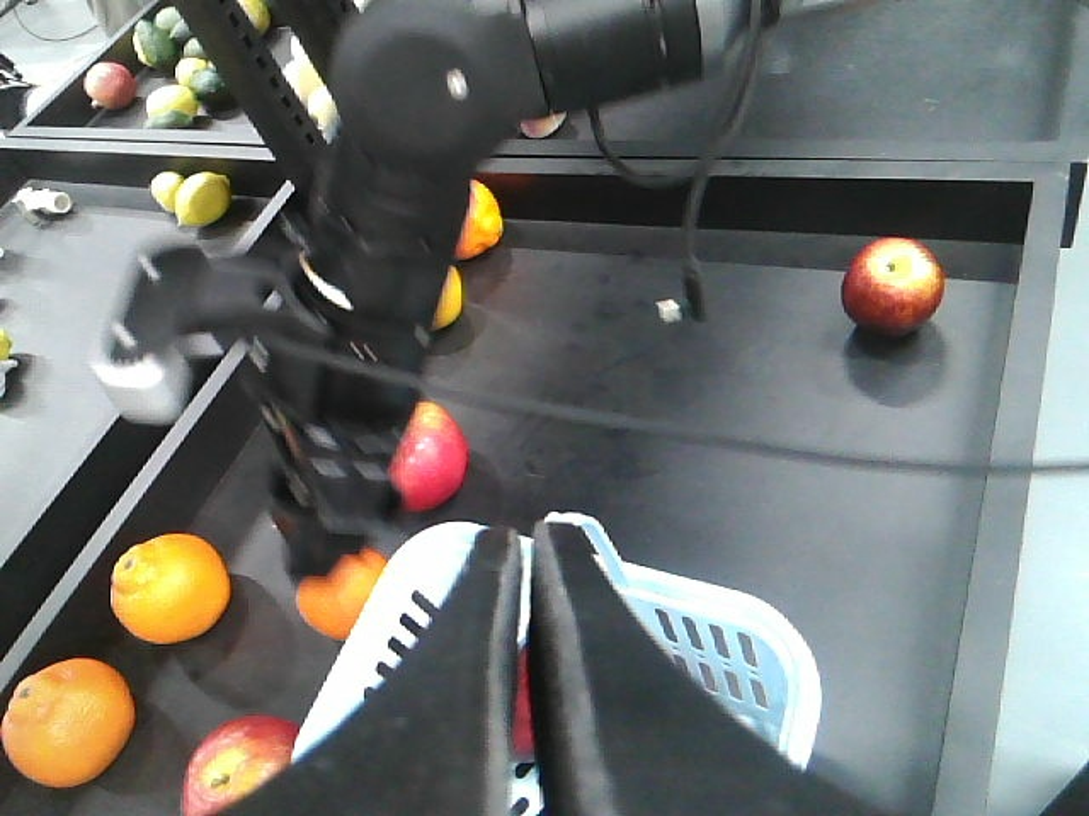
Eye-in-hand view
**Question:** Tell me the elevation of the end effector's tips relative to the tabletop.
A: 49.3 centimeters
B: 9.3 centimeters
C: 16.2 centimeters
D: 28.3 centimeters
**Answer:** A

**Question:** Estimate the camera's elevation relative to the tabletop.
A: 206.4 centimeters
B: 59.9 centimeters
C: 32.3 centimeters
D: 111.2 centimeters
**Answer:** B

